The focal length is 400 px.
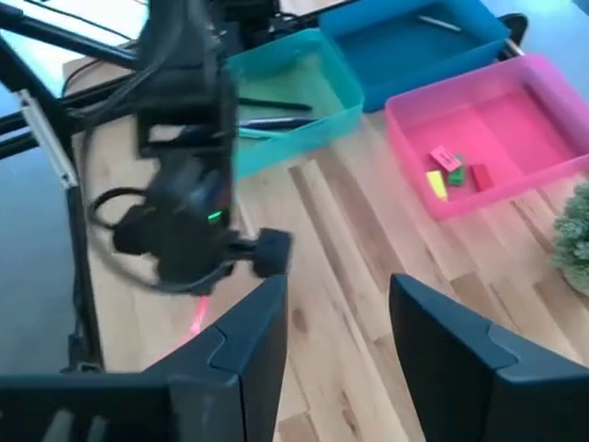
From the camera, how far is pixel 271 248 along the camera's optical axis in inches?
16.38

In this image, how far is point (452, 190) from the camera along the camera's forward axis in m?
0.565

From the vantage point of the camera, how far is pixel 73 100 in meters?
0.696

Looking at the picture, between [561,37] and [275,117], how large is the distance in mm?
1911

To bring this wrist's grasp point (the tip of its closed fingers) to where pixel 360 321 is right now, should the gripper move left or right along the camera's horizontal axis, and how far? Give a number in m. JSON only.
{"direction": "right", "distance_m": 0.069}

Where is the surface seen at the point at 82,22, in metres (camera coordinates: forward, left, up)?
(0.670, 0.354, 0.331)

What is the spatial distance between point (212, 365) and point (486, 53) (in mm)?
690

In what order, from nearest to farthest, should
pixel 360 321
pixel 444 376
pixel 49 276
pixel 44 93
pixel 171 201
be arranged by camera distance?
pixel 444 376 → pixel 171 201 → pixel 360 321 → pixel 44 93 → pixel 49 276

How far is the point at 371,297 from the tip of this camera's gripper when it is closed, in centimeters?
41.9

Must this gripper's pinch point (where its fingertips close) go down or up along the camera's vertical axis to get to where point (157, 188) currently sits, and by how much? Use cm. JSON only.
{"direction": "up", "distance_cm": 4.2}

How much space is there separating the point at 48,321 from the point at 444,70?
4.805ft

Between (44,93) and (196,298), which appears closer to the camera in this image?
(196,298)

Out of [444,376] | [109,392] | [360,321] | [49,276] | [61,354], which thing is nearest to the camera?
[109,392]

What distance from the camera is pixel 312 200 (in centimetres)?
58.4

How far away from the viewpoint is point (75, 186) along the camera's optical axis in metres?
0.637

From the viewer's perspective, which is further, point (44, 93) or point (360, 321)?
point (44, 93)

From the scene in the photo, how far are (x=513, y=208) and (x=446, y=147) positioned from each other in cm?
13.1

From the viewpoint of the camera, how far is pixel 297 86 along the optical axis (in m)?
0.684

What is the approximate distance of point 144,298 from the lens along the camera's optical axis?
54.3cm

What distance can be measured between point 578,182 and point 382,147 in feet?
0.924

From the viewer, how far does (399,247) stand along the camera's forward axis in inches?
21.17

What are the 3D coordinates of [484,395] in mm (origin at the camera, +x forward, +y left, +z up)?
(60, -29, -27)

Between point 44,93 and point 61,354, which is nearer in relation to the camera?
point 44,93

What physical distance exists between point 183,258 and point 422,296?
268 millimetres

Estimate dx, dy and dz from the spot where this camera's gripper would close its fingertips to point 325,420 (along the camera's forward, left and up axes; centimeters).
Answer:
(34.5, -2.2, -21.1)

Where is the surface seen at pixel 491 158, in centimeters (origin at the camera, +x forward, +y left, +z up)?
(58.1, -29.3, 9.2)

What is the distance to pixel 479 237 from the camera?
1.744ft
